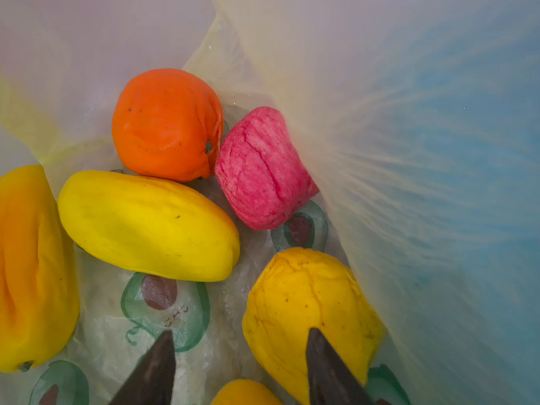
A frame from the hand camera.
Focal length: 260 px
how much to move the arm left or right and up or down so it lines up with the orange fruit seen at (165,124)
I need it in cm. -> left by 4.2 centimeters, then up by 4.9 centimeters
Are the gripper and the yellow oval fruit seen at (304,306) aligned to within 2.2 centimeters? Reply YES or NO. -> NO
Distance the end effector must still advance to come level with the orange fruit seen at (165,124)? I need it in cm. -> approx. 10.0 centimeters
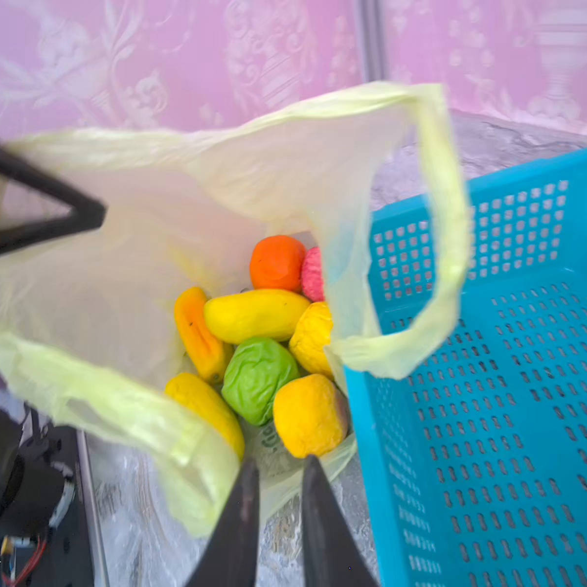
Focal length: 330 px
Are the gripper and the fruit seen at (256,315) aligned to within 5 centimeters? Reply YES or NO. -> NO
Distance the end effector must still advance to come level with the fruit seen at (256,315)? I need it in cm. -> approx. 23.9 centimeters
